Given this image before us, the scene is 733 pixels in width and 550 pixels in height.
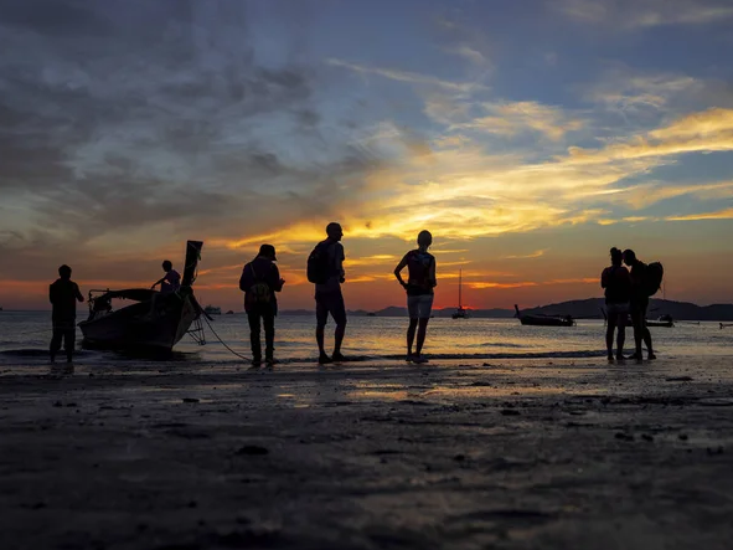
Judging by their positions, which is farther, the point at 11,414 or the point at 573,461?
the point at 11,414

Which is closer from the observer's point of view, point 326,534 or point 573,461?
point 326,534

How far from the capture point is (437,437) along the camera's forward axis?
143 inches

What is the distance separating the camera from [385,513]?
7.04ft

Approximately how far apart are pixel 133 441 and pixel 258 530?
1.78m

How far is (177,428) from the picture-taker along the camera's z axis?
392 centimetres

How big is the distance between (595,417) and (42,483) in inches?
135

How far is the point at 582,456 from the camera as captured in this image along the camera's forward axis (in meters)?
3.10

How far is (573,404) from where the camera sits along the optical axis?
5.40 meters

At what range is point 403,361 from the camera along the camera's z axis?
41.9 ft

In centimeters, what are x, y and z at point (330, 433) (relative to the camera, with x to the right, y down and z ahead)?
(-20, 89, 375)

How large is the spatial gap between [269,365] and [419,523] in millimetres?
10129

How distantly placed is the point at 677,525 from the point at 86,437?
292cm

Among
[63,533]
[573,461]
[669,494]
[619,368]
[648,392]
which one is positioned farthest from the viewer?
[619,368]

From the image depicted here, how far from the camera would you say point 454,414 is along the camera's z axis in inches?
183

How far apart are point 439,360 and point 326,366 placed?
2907mm

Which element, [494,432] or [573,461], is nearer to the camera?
[573,461]

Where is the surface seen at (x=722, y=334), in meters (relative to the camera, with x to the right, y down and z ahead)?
(31.66, 5.31, 59.40)

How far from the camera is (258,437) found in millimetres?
3617

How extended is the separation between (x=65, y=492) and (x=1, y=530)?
0.48 m

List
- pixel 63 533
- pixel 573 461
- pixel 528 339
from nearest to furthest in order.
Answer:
1. pixel 63 533
2. pixel 573 461
3. pixel 528 339

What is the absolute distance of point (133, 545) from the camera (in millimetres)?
1820

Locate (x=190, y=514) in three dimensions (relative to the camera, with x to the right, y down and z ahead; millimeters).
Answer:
(-560, 762, 2119)
